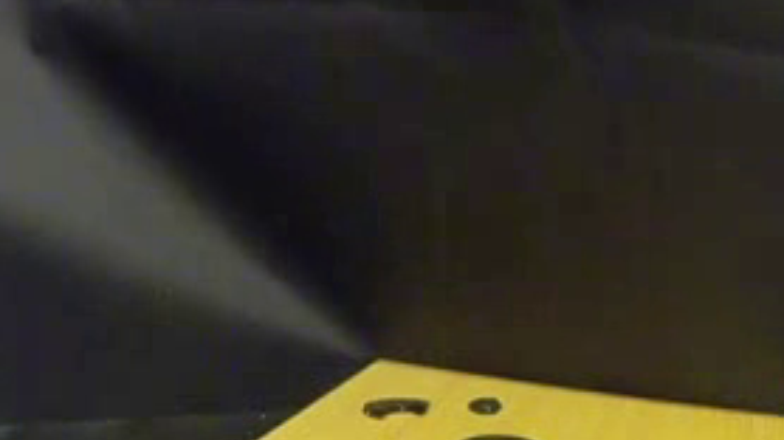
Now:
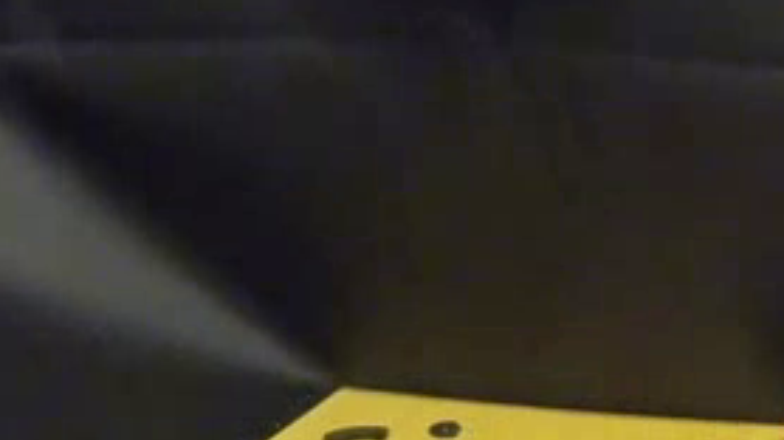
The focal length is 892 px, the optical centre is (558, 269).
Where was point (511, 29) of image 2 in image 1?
[586, 10]
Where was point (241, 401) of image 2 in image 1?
[279, 368]
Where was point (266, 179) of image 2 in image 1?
[324, 146]
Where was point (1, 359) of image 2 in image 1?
[37, 314]
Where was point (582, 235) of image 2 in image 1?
[639, 219]
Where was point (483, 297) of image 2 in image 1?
[533, 276]
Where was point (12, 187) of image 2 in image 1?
[62, 141]
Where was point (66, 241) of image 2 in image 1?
[113, 198]
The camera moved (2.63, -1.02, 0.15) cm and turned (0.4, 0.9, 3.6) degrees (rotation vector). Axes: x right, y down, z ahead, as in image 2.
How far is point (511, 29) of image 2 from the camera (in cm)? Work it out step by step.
In image 1: (586, 10)
Lens distortion: too large to triangulate
Depth by eye ≈ 52.3 cm
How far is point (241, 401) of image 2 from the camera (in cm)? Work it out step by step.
In image 1: (279, 368)
Lens distortion: too large to triangulate
Depth by eye ≈ 68.4 cm
